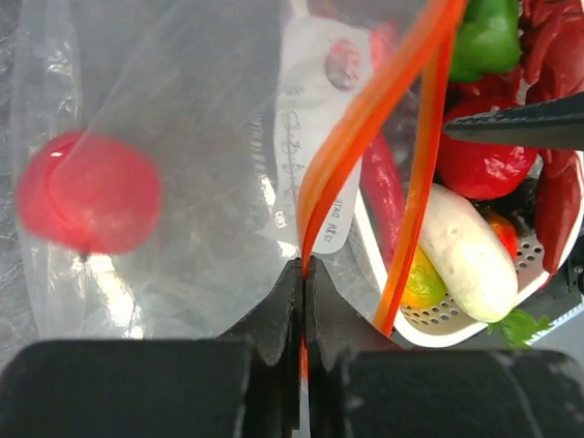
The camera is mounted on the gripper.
the point at column 158, row 103 depth (from camera): 30.3 cm
farther object (the point at column 512, row 424 | the point at column 144, row 10): the point at column 144, row 10
the point at column 172, row 141 depth (from camera): 31.3 cm
the point at column 557, row 91 distance from viewpoint: 25.4 cm
depth at the point at column 213, row 51: 31.4 cm
the point at column 94, row 328–the point at column 144, row 10 distance: 23.7 cm
the point at column 94, row 328 depth (from camera): 31.7 cm
